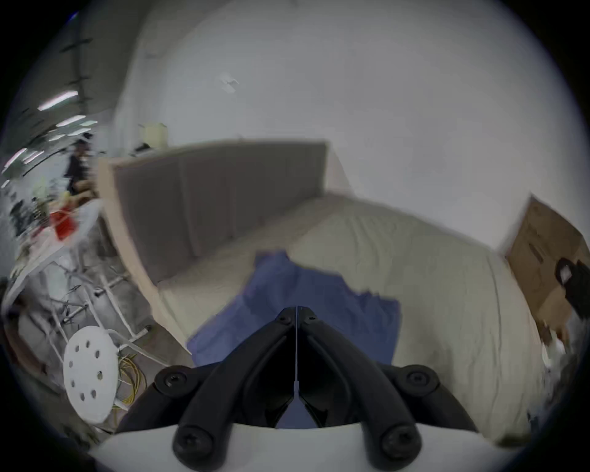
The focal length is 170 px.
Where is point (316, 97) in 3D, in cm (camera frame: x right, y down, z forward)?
(14.4, -96.0, 94.7)

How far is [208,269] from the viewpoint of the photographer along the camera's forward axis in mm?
474

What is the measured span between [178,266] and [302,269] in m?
0.374

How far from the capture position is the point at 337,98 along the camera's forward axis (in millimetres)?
883

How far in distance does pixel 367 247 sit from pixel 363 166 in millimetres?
667

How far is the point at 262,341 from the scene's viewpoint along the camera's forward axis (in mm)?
71

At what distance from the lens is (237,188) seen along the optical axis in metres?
0.542

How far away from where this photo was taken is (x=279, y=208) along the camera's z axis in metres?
0.780

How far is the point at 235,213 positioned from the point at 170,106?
310.1 centimetres

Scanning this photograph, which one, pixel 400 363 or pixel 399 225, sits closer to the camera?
pixel 400 363

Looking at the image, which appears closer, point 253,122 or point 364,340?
point 364,340

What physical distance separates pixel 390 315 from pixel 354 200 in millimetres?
828

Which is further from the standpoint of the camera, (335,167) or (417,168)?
(335,167)

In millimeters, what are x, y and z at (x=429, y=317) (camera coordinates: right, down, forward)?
(352, 211, 339)

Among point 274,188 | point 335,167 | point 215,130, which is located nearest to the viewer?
point 274,188

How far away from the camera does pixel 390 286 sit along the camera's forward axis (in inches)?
17.37

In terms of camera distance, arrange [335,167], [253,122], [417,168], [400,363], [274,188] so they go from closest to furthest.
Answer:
[400,363]
[274,188]
[417,168]
[335,167]
[253,122]

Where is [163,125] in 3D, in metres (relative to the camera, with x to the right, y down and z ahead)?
(-2.367, -2.001, 2.113)

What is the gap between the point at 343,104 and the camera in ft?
2.918

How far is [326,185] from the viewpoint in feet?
3.972

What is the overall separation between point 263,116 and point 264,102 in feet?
0.407

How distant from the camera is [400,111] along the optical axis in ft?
2.384

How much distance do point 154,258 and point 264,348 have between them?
0.474 metres
